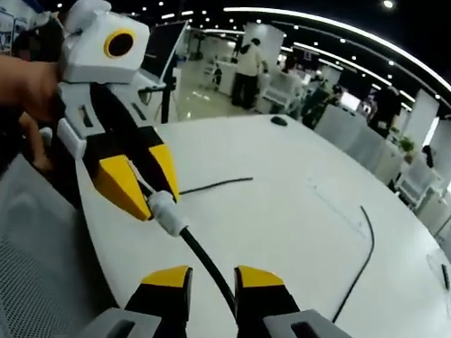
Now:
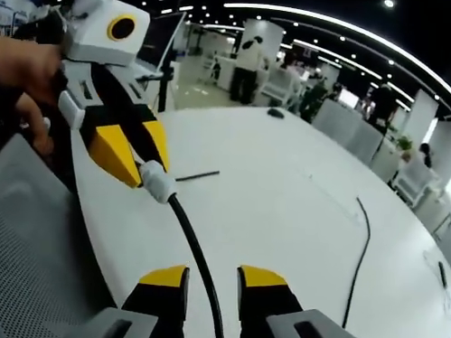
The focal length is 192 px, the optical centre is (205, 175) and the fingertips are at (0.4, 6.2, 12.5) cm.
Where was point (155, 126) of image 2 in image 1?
[162, 150]
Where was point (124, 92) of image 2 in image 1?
[127, 114]
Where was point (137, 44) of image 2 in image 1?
[138, 60]
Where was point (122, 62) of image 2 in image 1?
[123, 80]
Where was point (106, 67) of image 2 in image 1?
[106, 86]
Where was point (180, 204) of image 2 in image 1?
[192, 236]
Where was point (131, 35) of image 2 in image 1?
[130, 51]
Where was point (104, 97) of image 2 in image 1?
[106, 122]
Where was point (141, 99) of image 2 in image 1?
[146, 121]
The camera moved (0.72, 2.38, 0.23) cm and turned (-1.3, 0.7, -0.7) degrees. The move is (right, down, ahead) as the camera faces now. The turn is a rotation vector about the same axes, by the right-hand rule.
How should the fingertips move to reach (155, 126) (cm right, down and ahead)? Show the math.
Same point in image 1: (162, 150)
Lens distortion: too large to triangulate
Depth by eye: about 15.3 cm
Right of the camera: about -4.2 cm
Down from the camera: about -4.1 cm
From the fingertips = (right, down, depth) - fingertips = (-4.2, -4.1, 15.3) - (0.4, 6.2, 12.5) = (-4.6, -10.3, 2.8) cm
Would the fingertips close on that exact spot? no
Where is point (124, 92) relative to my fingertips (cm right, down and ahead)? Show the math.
Same point in image 1: (127, 114)
Lens distortion: too large to triangulate
Depth by eye: about 15.1 cm
Right of the camera: about -7.4 cm
Down from the camera: about -7.5 cm
From the fingertips = (right, down, depth) - fingertips = (-7.4, -7.5, 15.1) - (0.4, 6.2, 12.5) = (-7.8, -13.7, 2.6) cm
Would the fingertips close on that exact spot? no
